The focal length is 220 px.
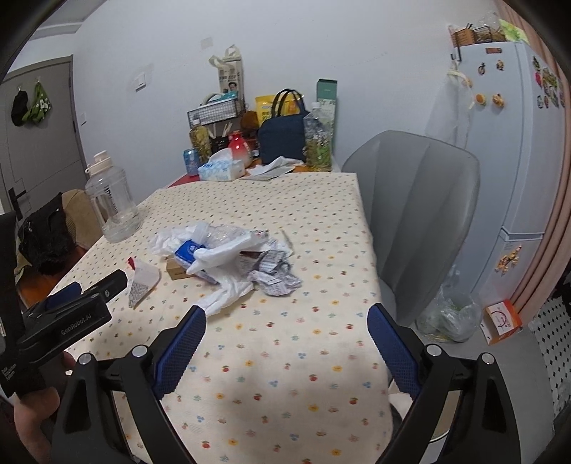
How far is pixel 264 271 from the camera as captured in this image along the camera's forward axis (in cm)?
26.1

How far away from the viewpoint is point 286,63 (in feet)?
2.59

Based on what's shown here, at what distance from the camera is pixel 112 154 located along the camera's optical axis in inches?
43.98

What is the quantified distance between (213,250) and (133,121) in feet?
4.66

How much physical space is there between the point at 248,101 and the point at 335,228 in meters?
0.91

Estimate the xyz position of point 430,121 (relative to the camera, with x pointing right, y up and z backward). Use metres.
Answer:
(0.759, 0.644, -0.824)

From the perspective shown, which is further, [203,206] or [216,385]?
[203,206]

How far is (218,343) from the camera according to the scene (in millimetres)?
224

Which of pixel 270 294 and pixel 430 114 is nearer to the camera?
pixel 270 294

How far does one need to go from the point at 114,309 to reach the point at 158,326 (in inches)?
4.23

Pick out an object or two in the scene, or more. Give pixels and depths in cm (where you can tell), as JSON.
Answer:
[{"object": "printed paper", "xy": [275, 275], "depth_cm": 26.6}, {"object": "grey chair", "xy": [414, 214], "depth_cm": 53.2}, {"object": "fridge", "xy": [514, 161]}, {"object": "bag", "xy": [228, 255], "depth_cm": 23.1}]

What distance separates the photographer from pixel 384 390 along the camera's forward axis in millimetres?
162

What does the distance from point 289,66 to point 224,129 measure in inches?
17.81

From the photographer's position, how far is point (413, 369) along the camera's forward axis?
61 mm

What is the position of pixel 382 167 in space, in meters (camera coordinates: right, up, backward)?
(0.305, 0.242, -0.613)

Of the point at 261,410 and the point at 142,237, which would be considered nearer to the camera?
the point at 261,410

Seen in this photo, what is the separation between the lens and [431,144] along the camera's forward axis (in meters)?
0.48

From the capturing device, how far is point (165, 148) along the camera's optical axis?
1088 millimetres
